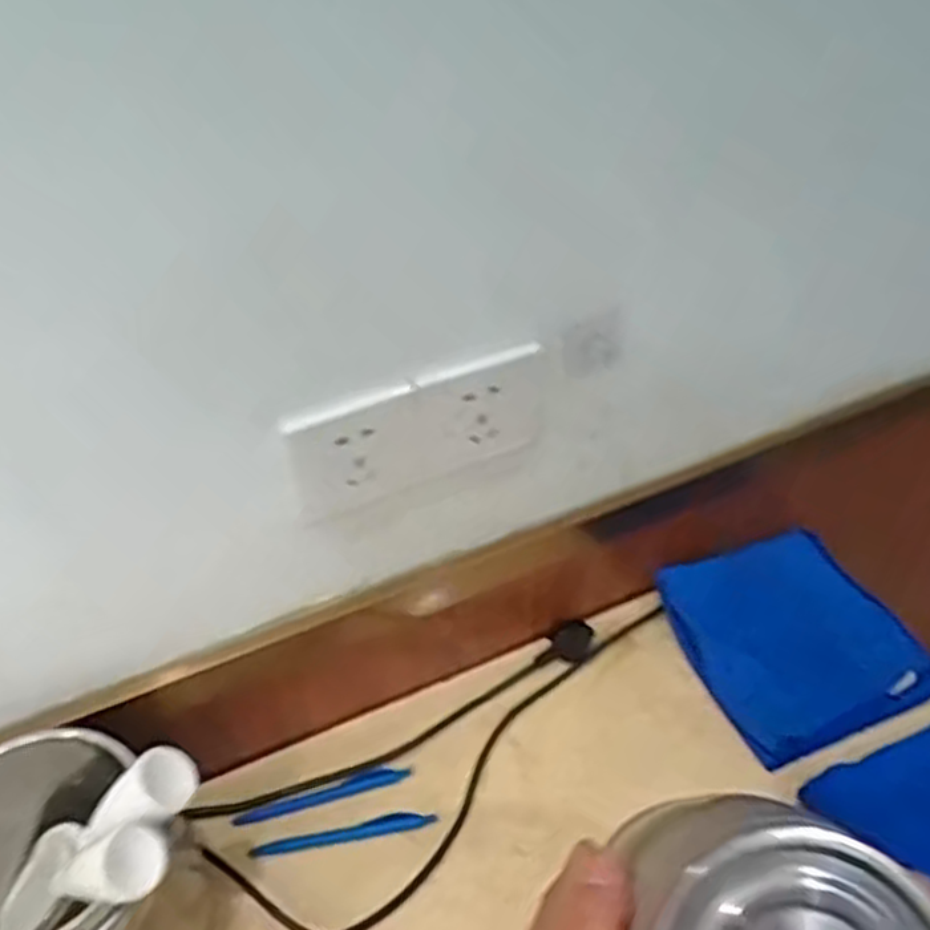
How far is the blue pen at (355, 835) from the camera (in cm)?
70.5
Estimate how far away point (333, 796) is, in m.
0.72
